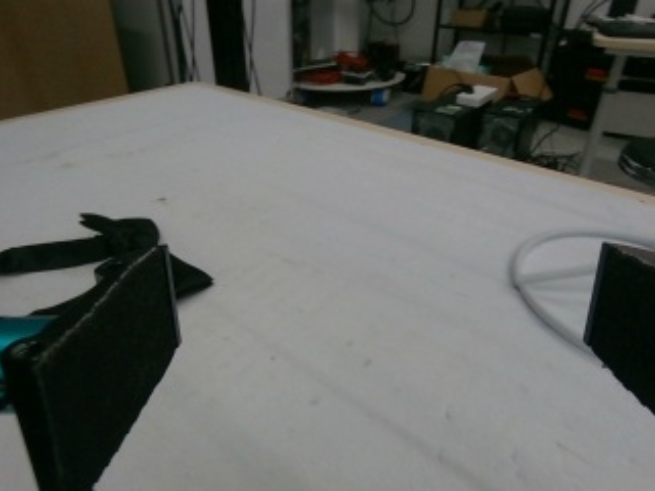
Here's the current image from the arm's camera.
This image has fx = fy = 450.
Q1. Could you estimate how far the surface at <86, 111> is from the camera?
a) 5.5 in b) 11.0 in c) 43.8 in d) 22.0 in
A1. d

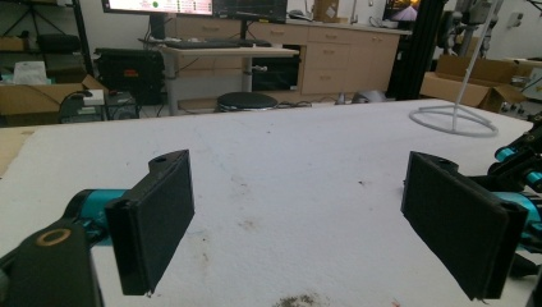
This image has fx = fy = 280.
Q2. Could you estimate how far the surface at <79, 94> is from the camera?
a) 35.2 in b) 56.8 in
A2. b

